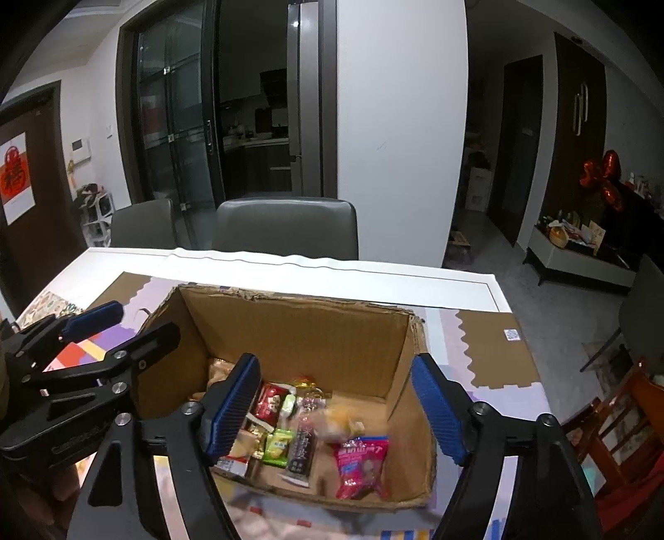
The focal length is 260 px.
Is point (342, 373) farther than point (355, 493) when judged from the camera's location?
Yes

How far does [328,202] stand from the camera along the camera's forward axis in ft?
1.848

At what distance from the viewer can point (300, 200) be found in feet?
1.892

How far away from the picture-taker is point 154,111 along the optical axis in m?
1.088

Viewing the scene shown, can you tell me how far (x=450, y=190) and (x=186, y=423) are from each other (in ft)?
4.276

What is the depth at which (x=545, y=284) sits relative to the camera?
5.471 ft

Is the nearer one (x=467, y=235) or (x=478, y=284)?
(x=478, y=284)

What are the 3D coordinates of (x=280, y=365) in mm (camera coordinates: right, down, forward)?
(-61, 87, 269)

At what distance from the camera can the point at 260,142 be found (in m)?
2.866

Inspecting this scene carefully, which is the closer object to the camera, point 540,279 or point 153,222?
point 153,222

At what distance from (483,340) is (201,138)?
1.690 meters

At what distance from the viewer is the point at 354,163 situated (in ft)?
3.637

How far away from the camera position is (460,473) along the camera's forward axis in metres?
0.201

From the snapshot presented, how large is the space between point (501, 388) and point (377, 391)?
18.6 centimetres

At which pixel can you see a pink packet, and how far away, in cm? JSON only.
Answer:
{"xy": [361, 465], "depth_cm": 19.9}

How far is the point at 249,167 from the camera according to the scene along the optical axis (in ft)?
10.029

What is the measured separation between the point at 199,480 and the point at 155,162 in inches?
79.62

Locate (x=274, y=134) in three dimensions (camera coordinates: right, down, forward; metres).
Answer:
(-0.838, -2.075, 2.997)
